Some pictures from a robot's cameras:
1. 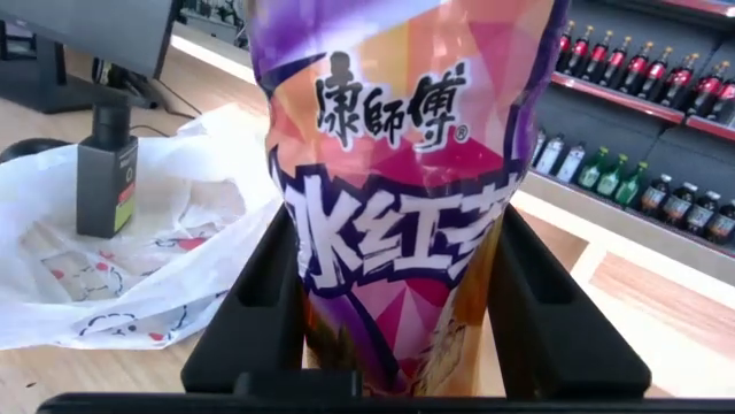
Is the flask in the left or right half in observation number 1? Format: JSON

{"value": "left"}

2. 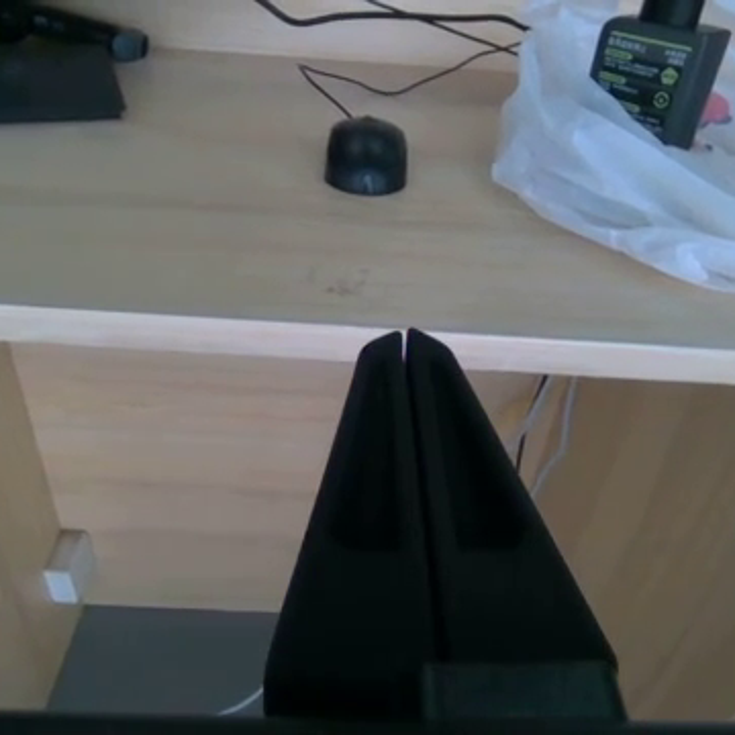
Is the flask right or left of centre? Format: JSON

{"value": "right"}

